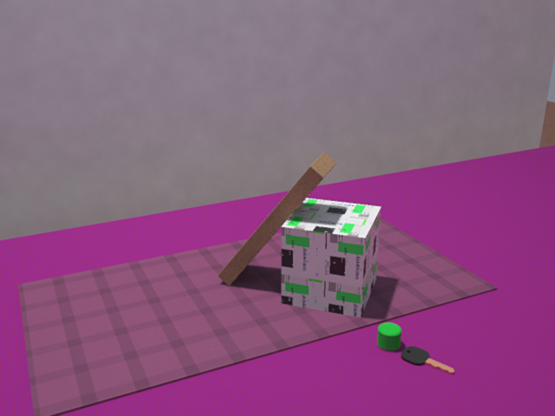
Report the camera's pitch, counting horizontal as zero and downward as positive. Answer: 22°
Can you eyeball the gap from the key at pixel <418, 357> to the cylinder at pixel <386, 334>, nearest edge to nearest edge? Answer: 0.7 centimetres
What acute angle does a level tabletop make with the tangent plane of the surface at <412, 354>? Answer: 2°
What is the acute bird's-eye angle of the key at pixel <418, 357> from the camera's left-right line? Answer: 41°
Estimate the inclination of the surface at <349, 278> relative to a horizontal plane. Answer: 90°
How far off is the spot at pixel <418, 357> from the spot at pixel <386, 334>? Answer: 3.9 centimetres
